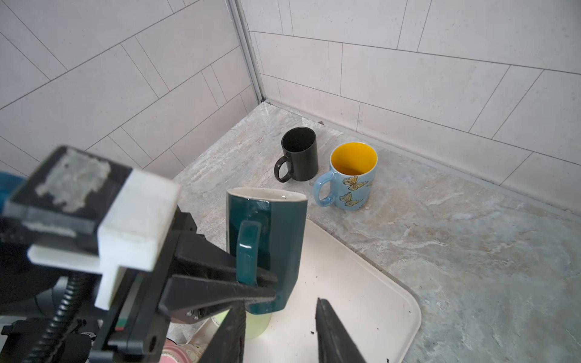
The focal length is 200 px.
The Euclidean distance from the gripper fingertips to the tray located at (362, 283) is thirty-three centimetres.
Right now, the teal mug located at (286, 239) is nine centimetres from the gripper tips.
